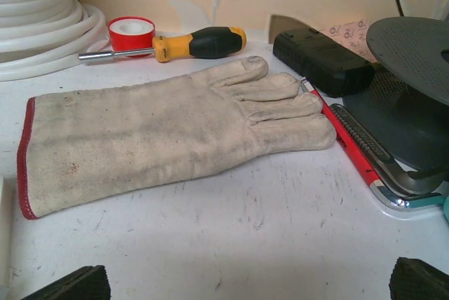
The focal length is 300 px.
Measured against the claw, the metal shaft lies left.
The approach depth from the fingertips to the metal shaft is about 10.3 inches.
